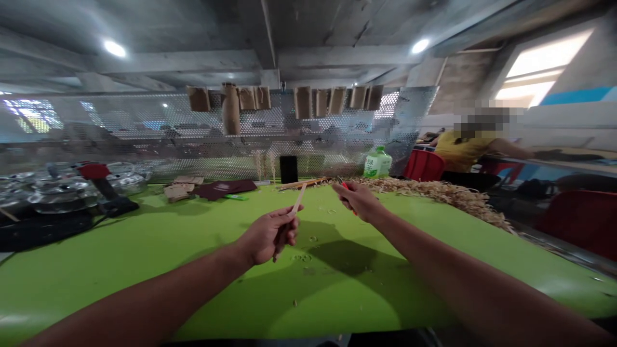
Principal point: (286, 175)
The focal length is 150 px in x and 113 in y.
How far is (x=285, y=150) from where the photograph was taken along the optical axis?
5.118 ft

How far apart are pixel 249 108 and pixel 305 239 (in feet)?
2.040

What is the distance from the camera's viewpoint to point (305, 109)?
0.610m

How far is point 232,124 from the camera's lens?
581 mm

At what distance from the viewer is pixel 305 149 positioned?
1.548 m

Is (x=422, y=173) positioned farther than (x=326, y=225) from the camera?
Yes

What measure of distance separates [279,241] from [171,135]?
648.9cm

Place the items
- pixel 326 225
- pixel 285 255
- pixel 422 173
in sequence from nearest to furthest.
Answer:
pixel 285 255
pixel 326 225
pixel 422 173

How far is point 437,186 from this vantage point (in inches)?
22.54

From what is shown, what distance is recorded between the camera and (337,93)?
23.19 inches

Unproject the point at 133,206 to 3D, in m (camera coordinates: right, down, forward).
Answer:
(-0.525, 0.141, 0.524)

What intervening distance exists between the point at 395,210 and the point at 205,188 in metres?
0.731

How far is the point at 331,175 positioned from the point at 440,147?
4.785 feet

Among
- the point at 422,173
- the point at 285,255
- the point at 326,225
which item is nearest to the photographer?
the point at 285,255

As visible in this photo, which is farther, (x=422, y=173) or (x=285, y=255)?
(x=422, y=173)

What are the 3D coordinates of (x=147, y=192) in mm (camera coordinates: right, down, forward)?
(-631, 97, 695)

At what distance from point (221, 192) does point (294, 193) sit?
296 mm

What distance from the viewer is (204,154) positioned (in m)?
2.488

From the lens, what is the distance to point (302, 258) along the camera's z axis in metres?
0.310

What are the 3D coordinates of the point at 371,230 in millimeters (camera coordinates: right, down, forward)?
(214, 181, 385)

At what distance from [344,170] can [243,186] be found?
1.858ft

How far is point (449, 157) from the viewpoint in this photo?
1411 mm
